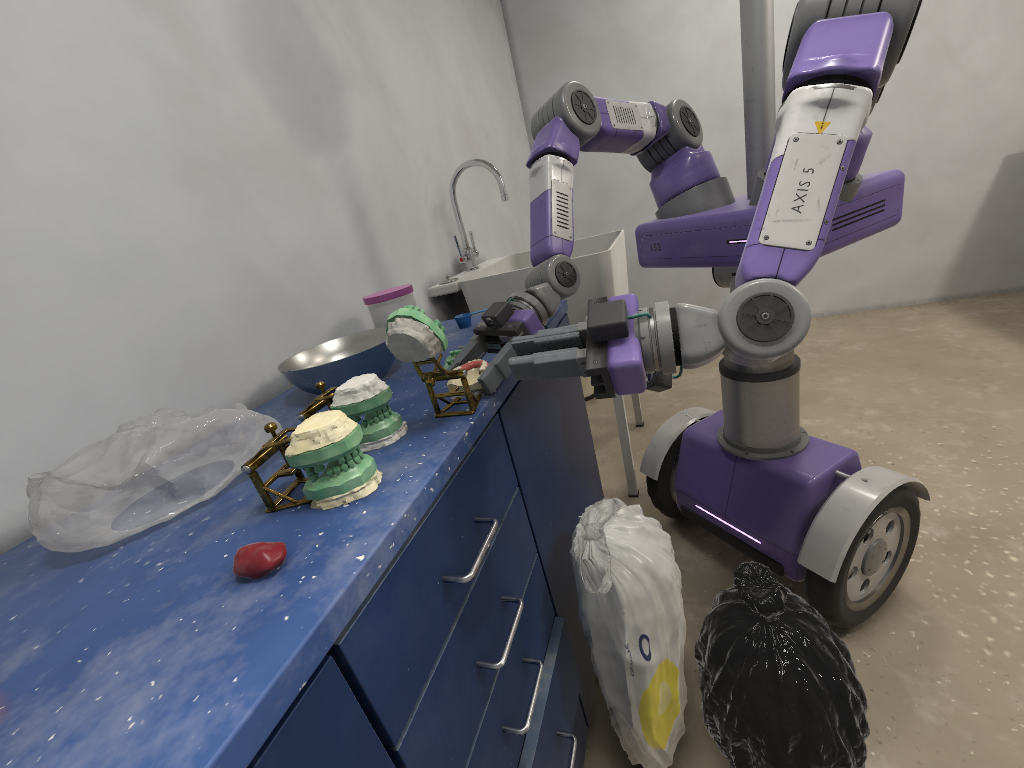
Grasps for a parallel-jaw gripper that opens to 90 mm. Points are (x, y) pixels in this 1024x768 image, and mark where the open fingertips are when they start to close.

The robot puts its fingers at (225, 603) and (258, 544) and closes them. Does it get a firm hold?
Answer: Yes

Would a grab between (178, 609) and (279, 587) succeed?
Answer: No

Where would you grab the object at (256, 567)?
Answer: [[221, 570], [311, 553]]

